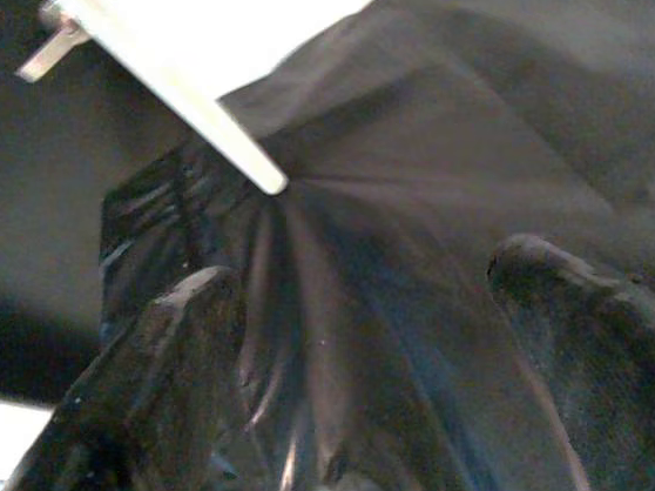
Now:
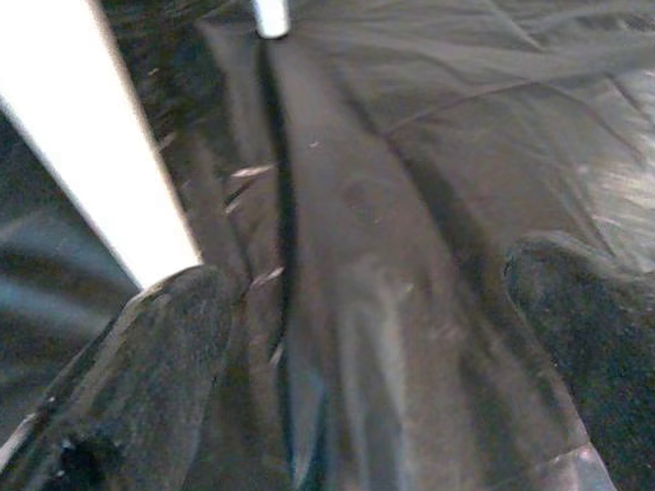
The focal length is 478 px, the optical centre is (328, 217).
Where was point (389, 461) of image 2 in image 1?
out of view
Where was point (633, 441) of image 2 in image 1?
on the gripper
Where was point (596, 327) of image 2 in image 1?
on the gripper
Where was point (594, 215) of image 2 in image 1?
hidden
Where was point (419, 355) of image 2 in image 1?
out of view
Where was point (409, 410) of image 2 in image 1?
out of view
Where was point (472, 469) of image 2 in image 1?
out of view
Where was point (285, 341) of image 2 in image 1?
out of view
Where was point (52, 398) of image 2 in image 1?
on the gripper
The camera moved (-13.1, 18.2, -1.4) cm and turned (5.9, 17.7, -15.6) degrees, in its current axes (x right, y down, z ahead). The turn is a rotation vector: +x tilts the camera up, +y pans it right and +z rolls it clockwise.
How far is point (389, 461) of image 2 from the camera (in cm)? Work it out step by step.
In image 1: out of view, so can't triangulate
Depth by eye ~ 22.7 cm
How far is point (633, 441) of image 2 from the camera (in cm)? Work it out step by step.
In image 1: it moves with the camera, so can't triangulate
Depth by eye ~ 6.8 cm
